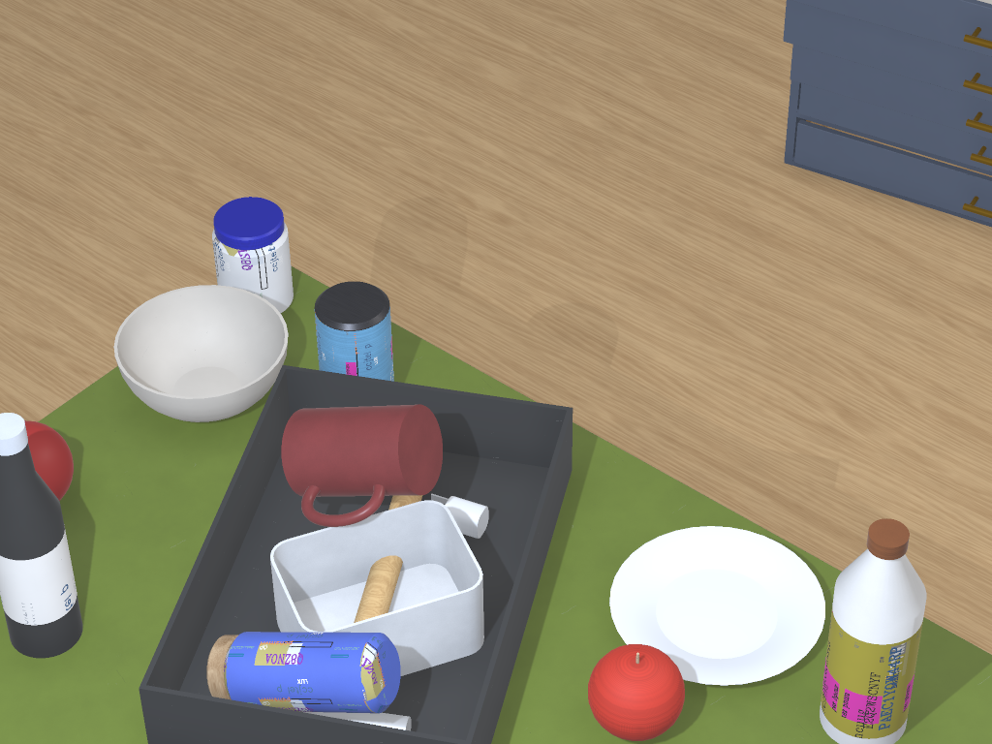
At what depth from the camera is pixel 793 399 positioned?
3.559 m

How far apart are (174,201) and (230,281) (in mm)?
1740

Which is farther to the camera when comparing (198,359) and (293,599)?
(198,359)

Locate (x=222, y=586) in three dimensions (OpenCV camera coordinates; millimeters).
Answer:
(-228, 179, 1998)

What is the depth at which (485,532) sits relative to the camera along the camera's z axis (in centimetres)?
204.7

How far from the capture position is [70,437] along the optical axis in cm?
214.5

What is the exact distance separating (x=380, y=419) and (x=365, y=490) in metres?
0.062

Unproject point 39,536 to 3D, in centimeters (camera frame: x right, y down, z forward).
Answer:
(-35.5, 12.8, 186.2)

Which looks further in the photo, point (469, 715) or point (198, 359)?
point (198, 359)

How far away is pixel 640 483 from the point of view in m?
2.093

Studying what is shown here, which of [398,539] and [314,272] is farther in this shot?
[314,272]

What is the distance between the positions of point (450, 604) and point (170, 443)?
37.2cm

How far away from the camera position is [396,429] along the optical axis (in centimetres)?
192.8

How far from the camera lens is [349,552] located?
1972 mm

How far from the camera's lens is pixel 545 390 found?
357.9 cm

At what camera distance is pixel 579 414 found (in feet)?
11.615

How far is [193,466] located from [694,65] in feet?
7.443
